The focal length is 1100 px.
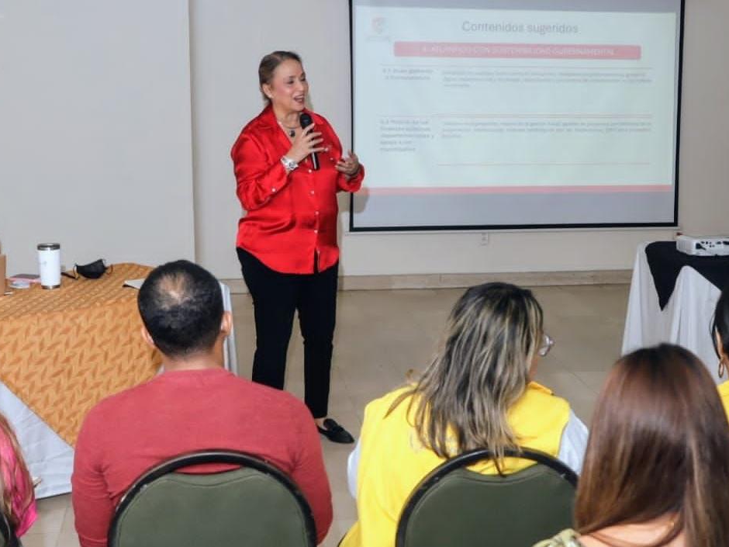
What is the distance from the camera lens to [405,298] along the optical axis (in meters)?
7.17

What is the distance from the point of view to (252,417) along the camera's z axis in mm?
2008

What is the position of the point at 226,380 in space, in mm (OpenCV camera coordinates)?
(-251, 196, 2056)

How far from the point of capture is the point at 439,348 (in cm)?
204

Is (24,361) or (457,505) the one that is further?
(24,361)

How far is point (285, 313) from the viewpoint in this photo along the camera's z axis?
13.0ft

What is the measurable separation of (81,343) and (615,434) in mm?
2497

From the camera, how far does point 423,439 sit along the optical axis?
1968 mm

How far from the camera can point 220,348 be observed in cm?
238

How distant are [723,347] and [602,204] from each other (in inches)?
206

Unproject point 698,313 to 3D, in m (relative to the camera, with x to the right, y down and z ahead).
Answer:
(1.27, 0.15, 4.13)

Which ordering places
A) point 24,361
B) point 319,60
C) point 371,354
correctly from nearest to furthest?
point 24,361 < point 371,354 < point 319,60

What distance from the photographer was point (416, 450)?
6.50ft

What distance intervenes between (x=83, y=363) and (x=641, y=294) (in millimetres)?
2391

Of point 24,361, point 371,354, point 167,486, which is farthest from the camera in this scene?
point 371,354

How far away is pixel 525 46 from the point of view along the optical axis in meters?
7.24

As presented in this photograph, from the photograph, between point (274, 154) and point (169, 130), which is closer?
point (274, 154)

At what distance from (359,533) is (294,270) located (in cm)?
179

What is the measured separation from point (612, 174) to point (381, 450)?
5.78m

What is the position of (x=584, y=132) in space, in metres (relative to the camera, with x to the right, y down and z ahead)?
(1.49, -0.96, 7.38)

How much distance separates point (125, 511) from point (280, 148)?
225 centimetres

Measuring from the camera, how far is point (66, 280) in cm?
389

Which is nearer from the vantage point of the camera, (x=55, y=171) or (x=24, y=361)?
(x=24, y=361)
